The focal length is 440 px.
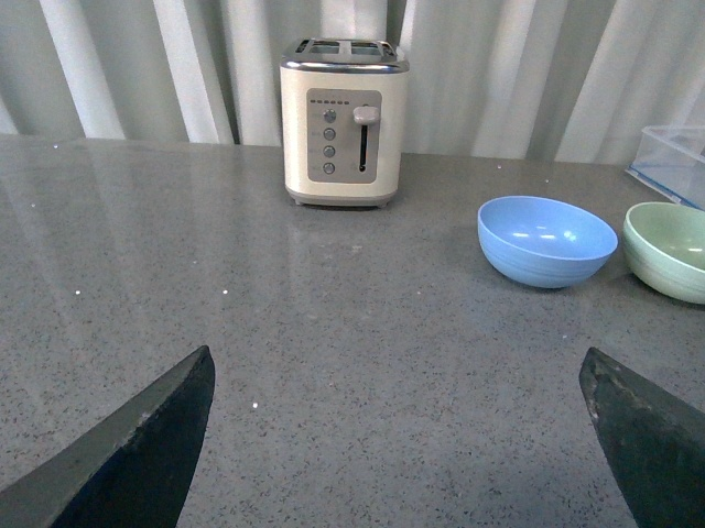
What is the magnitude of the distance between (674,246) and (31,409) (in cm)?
64.0

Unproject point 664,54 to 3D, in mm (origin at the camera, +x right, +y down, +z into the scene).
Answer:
(493, -341, 687)

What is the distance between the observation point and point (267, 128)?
0.785 m

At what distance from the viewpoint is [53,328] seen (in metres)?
0.376

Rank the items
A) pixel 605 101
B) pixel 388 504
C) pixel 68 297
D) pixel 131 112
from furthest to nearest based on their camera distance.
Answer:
1. pixel 131 112
2. pixel 605 101
3. pixel 68 297
4. pixel 388 504

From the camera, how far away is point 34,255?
0.475 metres

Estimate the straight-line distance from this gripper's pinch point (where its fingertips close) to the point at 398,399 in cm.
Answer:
23.3

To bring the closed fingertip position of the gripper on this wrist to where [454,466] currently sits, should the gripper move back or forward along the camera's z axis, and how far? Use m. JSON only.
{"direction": "forward", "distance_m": 0.175}

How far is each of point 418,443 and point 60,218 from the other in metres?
0.523

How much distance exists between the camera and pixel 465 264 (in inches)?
19.14

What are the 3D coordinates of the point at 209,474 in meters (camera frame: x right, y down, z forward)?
(-0.087, 0.125, 0.266)

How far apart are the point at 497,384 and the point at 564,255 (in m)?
0.214

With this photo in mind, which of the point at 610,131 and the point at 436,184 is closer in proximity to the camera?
the point at 436,184

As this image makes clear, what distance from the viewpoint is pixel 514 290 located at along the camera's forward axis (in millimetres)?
445

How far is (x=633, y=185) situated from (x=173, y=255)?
28.09 inches

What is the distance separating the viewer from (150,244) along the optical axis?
1.654 feet

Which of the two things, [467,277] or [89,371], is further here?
[467,277]

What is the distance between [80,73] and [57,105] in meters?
0.100

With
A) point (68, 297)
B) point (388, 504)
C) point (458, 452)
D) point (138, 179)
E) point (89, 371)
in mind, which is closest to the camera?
point (388, 504)

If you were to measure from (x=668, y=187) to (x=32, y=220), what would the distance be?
0.901 metres

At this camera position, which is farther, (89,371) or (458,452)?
(89,371)

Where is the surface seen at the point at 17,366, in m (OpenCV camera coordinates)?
(-0.259, 0.075, 0.337)

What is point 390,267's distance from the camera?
0.476 m

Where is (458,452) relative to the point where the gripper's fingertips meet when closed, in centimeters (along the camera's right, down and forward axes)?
(6.0, 9.7, 18.3)

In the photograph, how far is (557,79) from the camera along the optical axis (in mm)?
734

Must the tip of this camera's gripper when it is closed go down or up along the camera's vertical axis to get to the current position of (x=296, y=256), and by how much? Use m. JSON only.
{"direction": "up", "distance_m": 0.036}

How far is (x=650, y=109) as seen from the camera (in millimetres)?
735
